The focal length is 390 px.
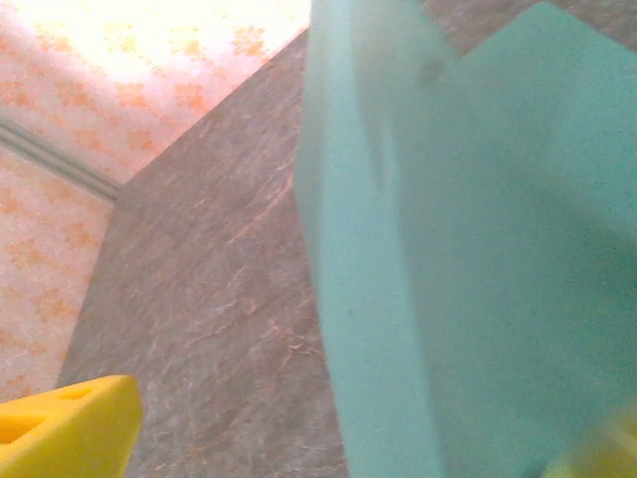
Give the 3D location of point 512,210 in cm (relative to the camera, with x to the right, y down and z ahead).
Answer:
(11.9, -1.8, 23.4)

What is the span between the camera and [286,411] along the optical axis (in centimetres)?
27.9

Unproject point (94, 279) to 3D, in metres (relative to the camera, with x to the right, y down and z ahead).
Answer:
(-0.364, 0.065, 0.645)

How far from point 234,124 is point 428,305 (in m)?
0.425

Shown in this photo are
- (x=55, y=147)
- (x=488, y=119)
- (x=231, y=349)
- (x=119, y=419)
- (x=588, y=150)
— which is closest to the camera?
(x=119, y=419)

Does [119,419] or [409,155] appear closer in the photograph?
[119,419]

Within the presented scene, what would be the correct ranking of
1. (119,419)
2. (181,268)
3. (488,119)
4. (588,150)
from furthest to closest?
1. (181,268)
2. (488,119)
3. (588,150)
4. (119,419)

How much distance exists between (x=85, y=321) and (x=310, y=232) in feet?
1.449

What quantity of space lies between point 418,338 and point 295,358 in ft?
0.336

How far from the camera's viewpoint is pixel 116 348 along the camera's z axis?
48.8 centimetres

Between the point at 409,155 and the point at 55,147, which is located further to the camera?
the point at 55,147

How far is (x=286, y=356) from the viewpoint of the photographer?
30.3 cm

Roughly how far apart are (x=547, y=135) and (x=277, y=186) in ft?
0.839

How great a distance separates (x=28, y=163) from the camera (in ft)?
2.284

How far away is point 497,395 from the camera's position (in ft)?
0.639

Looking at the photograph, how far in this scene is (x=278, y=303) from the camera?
335mm

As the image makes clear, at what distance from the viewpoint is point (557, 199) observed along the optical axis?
0.219 metres

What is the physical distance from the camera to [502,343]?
204 millimetres

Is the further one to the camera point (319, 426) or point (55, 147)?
point (55, 147)

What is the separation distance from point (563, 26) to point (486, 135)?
0.316ft

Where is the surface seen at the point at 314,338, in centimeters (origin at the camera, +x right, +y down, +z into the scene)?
(0.0, 7.3, 29.3)

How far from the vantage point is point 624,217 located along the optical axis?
0.636 ft

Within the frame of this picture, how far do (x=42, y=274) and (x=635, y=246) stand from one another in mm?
757
